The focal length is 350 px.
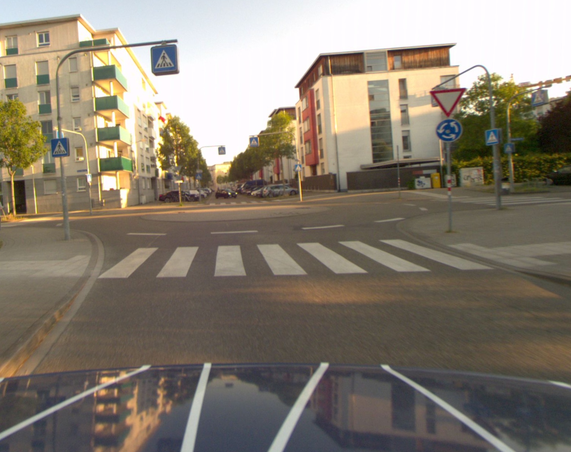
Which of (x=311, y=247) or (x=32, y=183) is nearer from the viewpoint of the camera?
(x=311, y=247)

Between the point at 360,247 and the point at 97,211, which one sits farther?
the point at 97,211

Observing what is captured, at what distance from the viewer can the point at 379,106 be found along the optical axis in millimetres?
39112

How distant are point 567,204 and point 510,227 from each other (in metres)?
9.35

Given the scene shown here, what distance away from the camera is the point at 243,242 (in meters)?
10.3

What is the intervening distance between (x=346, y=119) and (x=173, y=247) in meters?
32.9

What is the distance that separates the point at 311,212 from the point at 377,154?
26272mm

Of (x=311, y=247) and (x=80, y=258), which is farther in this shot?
(x=311, y=247)

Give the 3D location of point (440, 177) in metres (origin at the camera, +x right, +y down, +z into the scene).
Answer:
(12.49, -4.22, 32.57)

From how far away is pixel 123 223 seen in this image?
54.0 feet

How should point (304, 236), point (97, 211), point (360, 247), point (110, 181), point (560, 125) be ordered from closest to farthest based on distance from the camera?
point (360, 247) → point (304, 236) → point (97, 211) → point (110, 181) → point (560, 125)

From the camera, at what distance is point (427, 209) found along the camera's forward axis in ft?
61.9

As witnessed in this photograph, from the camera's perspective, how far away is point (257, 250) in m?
9.13

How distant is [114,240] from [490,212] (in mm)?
15316

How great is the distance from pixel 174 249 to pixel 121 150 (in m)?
28.9

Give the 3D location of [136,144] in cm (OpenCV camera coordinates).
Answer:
(-1699, -921, 3616)

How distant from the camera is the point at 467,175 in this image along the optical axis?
32.5 metres

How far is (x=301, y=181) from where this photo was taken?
50.4m

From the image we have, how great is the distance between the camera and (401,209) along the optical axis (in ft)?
64.2

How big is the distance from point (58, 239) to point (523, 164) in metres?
35.4

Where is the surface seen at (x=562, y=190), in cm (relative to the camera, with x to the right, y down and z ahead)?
(1700, -249, 2646)

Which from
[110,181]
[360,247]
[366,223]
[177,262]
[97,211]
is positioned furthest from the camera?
[110,181]

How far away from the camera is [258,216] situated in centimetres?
1765
